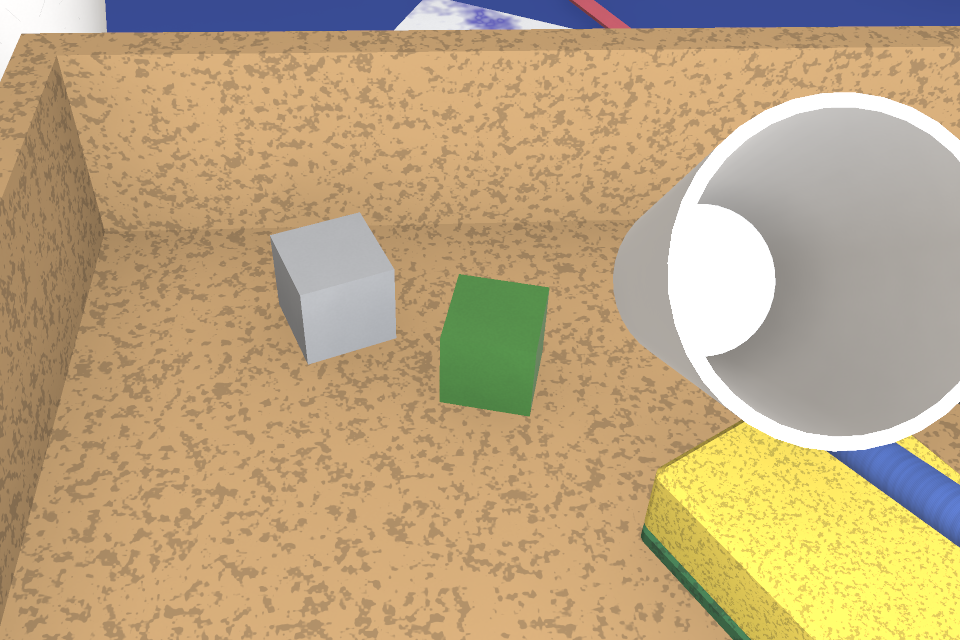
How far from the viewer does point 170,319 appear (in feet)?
1.168

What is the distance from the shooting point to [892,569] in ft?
0.852

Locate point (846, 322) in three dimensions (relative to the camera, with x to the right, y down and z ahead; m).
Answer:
(0.093, 0.001, 0.272)

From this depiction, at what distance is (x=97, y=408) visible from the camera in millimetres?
328

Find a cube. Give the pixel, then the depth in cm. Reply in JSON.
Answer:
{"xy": [334, 287], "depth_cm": 32.6}

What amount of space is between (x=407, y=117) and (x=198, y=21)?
190mm

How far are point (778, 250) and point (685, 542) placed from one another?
0.295 ft

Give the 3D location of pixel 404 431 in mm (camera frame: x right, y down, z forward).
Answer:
(-23, 34, 325)

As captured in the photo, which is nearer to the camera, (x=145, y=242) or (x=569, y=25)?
(x=145, y=242)

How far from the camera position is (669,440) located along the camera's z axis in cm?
32.6

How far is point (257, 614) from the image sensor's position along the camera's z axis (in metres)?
0.280

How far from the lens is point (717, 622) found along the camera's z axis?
0.923 ft

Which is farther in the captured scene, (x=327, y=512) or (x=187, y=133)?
(x=187, y=133)

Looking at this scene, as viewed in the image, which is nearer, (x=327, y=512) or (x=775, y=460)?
(x=775, y=460)

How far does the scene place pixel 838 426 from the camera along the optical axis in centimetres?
22.5

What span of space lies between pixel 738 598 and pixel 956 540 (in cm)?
5.5

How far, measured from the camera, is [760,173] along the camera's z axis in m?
0.273

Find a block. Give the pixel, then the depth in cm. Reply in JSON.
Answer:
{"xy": [492, 344], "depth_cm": 31.3}

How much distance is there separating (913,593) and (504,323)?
13.2 cm
